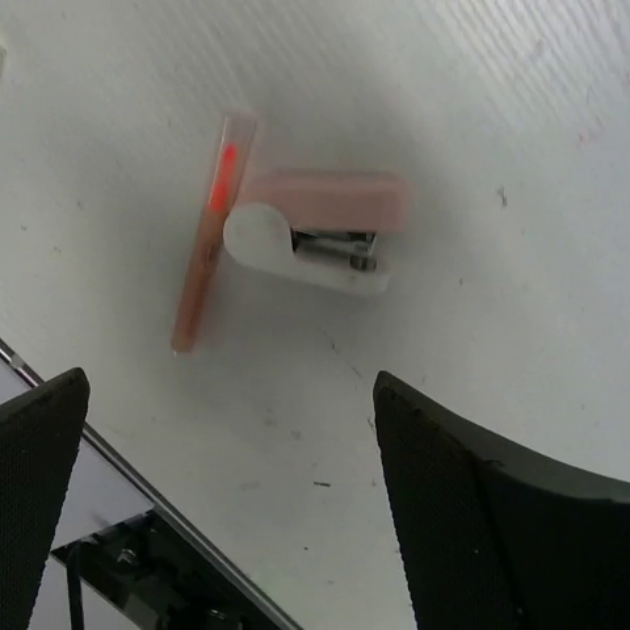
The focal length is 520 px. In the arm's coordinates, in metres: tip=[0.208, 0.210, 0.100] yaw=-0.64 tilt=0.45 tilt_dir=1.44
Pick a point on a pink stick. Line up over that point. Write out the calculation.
Pink stick: pixel (204, 250)
Spot straight below the gripper: (284, 266)
Offset right in the image ≈ -0.033 m
Offset up in the image ≈ 0.008 m
Image right, in the arm's axes = (cos(yaw), sin(yaw)) = (cos(-0.64), sin(-0.64)) = (0.802, -0.597)
Image up, in the arm's axes = (-sin(yaw), cos(yaw)) = (0.597, 0.802)
Move = offset right × image right + offset up × image up = -0.033 × (0.802, -0.597) + 0.008 × (0.597, 0.802) = (-0.022, 0.026) m
Goal = tip + move = (0.208, 0.210) + (-0.022, 0.026) = (0.186, 0.236) m
Distance to move = √((-0.022)² + 0.026²) = 0.034 m
Lined up already (within 0.02 m)? 0.034 ≥ 0.02, so no
